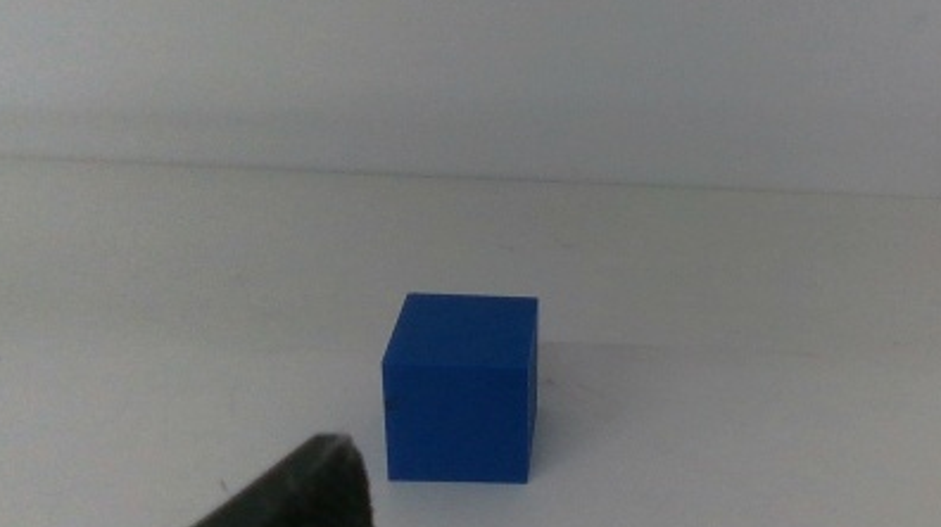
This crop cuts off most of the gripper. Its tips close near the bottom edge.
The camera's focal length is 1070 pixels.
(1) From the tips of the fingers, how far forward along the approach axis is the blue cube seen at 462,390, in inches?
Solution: 9.0
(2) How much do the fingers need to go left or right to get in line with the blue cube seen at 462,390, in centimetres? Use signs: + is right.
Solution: -7.0
